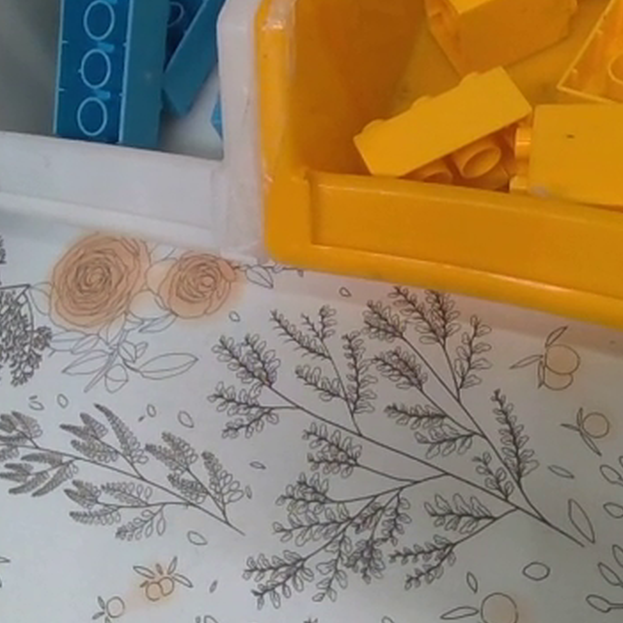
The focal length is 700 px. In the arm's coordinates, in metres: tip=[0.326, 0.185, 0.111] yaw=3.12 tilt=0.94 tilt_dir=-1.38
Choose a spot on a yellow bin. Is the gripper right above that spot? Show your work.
Yellow bin: pixel (496, 247)
Going straight down, the gripper lands at: (433, 621)
Error right in the picture ≈ 0.028 m
Error up in the picture ≈ 0.083 m
Picture right, in the arm's axes = (cos(yaw), sin(yaw)) = (cos(3.12), sin(3.12)) = (-1.000, 0.022)
Picture up, in the arm's axes = (-sin(yaw), cos(yaw)) = (-0.022, -1.000)
Move = error right * picture right + error up * picture up = 0.028 * (-1.000, 0.022) + 0.083 * (-0.022, -1.000) = (-0.030, -0.082) m
Goal = tip + move = (0.326, 0.185) + (-0.030, -0.082) = (0.296, 0.103) m
Length of the move = sqrt((-0.030)^2 + (-0.082)^2) = 0.087 m
Lined up (within 0.02 m)? 0.087 >= 0.02, so no
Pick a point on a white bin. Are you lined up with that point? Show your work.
White bin: pixel (87, 185)
Going straight down, the gripper lands at: (433, 621)
Error right in the picture ≈ -0.092 m
Error up in the picture ≈ 0.127 m
Picture right, in the arm's axes = (cos(yaw), sin(yaw)) = (cos(3.12), sin(3.12)) = (-1.000, 0.022)
Picture up, in the arm's axes = (-sin(yaw), cos(yaw)) = (-0.022, -1.000)
Move = error right * picture right + error up * picture up = -0.092 * (-1.000, 0.022) + 0.127 * (-0.022, -1.000) = (0.089, -0.129) m
Goal = tip + move = (0.326, 0.185) + (0.089, -0.129) = (0.415, 0.056) m
Length of the move = sqrt(0.089^2 + (-0.129)^2) = 0.157 m
Lined up (within 0.02 m)? 0.157 >= 0.02, so no
